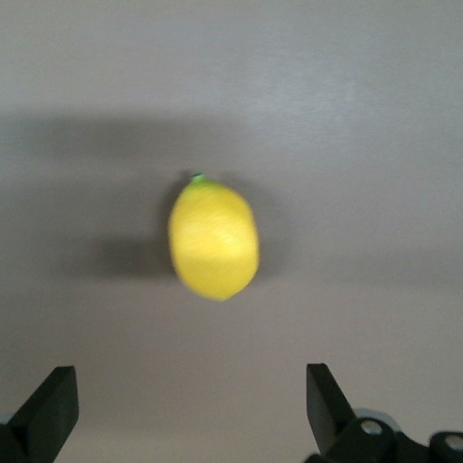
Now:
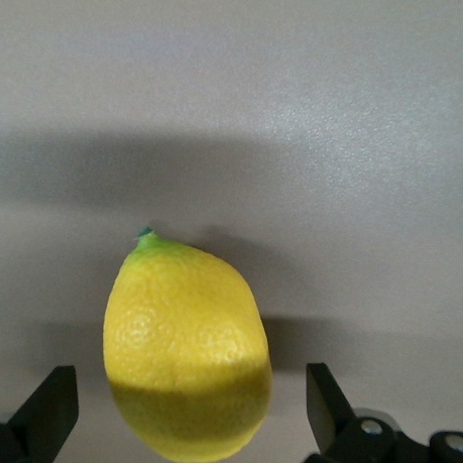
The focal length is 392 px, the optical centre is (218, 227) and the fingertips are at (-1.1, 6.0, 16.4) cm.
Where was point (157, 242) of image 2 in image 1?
[205, 180]
